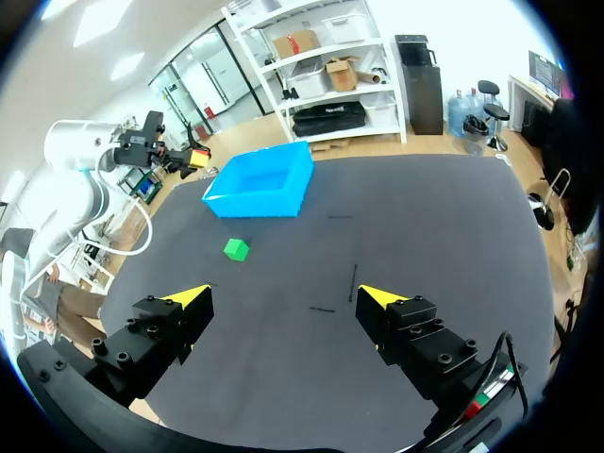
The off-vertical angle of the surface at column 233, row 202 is 3°.
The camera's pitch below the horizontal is 47°.
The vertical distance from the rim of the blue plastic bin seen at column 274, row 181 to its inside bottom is 7.0 cm.
